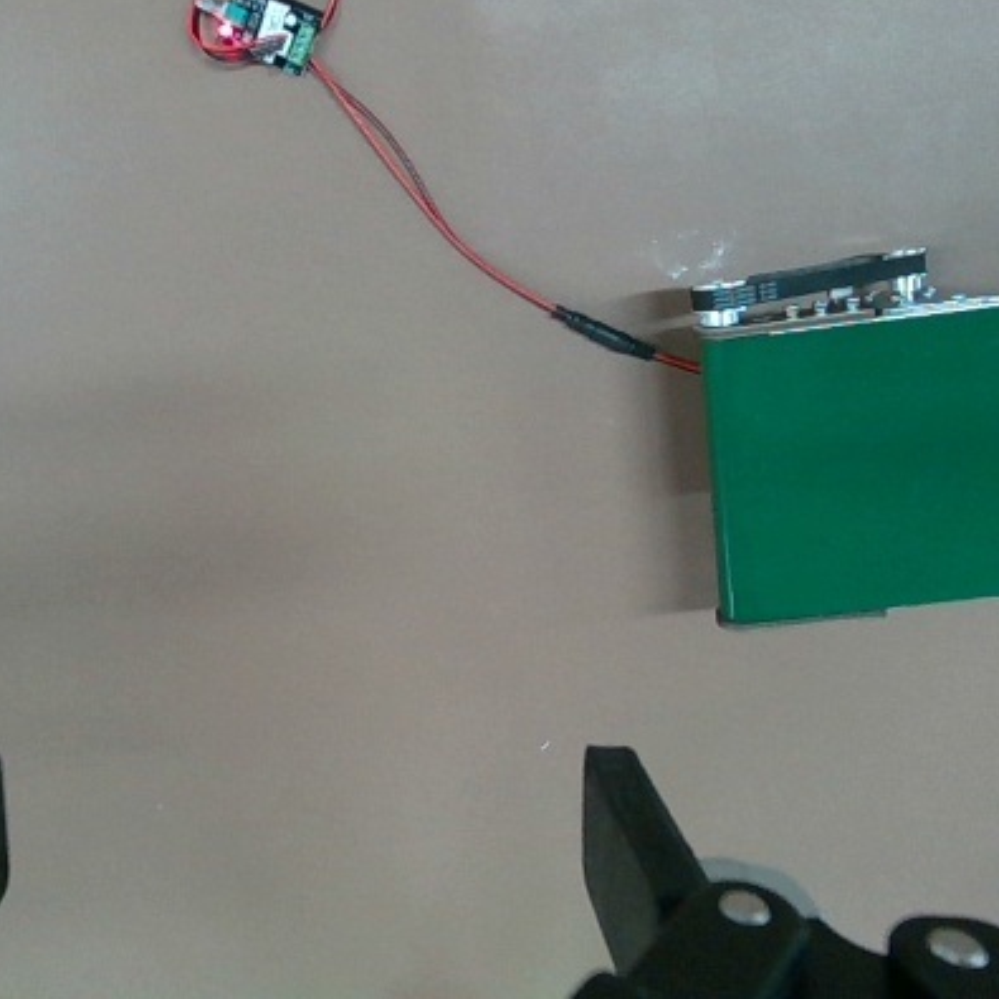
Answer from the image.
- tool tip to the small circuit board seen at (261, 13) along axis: 37.3 cm
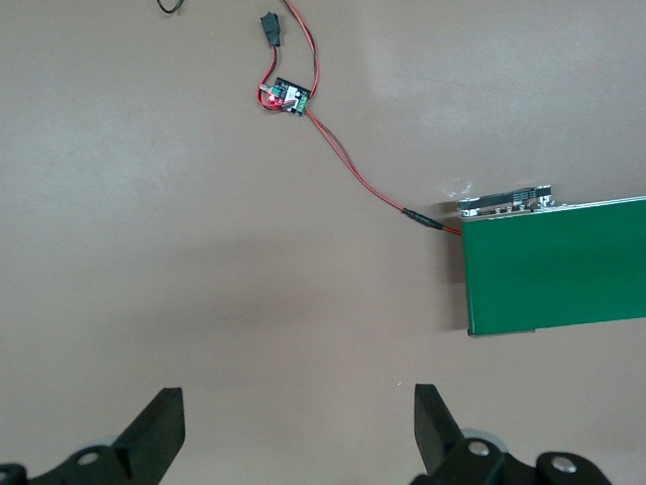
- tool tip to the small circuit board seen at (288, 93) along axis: 37.3 cm
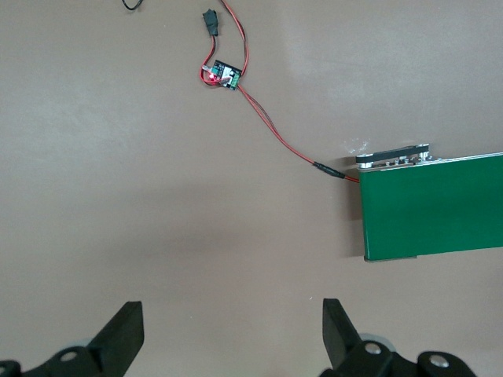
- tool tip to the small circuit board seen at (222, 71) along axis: 37.3 cm
